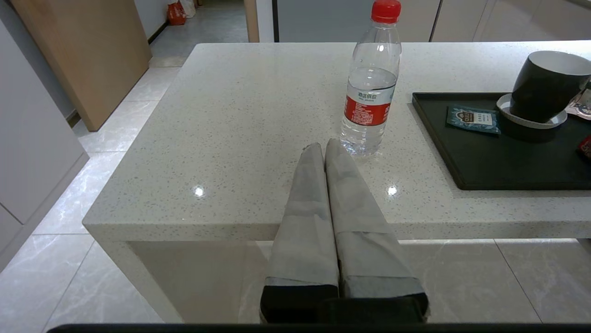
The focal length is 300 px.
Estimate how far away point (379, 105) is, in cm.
39.9
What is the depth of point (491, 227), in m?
0.383
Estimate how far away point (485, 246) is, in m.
1.250
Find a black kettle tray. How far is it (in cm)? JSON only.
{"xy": [499, 162], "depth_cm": 44.8}
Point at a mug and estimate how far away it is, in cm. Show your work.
Location: (555, 74)
Edge pixels: (539, 122), (562, 52)
Size in pixels = √((562 − 539)² + (122 − 52)²) = 74 px
Physical size ≈ 11.3 cm
Distance = focal length × physical size / size in pixels = 300 × 11.3 / 74 = 45.8 cm
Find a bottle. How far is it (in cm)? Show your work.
Location: (378, 49)
Edge pixels: (349, 73), (396, 80)
Size in pixels = √((396 − 349)² + (80 − 73)²) = 48 px
Physical size ≈ 6.1 cm
Distance = focal length × physical size / size in pixels = 300 × 6.1 / 48 = 38.1 cm
